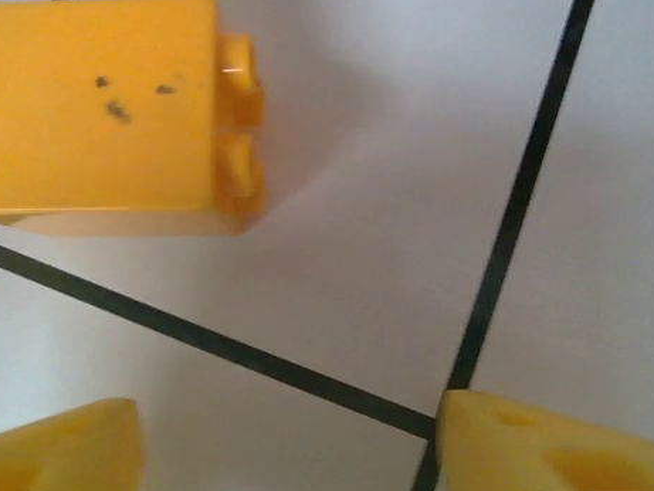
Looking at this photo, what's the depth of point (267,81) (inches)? 4.2 inches
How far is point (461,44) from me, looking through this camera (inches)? 4.3 inches
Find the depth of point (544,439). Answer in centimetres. 7.6 centimetres
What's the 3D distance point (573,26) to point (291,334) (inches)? 3.2 inches
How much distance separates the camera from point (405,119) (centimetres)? 10.8 centimetres
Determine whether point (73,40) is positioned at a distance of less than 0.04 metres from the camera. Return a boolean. False
